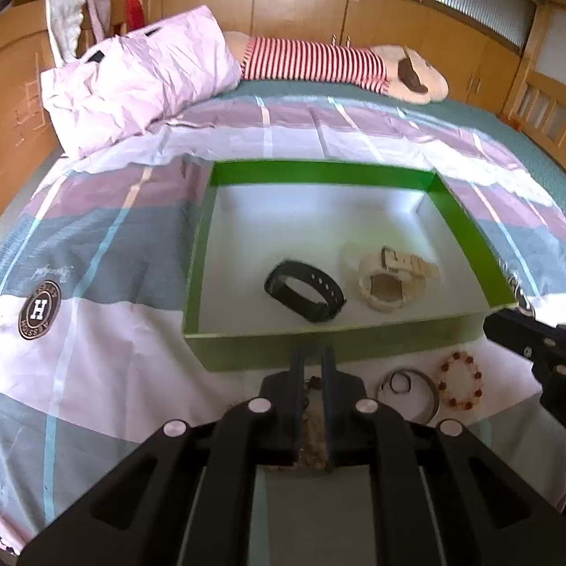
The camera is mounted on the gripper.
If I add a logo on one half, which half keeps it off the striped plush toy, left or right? left
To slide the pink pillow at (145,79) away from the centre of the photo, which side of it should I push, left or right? right
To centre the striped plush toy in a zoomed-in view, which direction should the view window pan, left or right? right
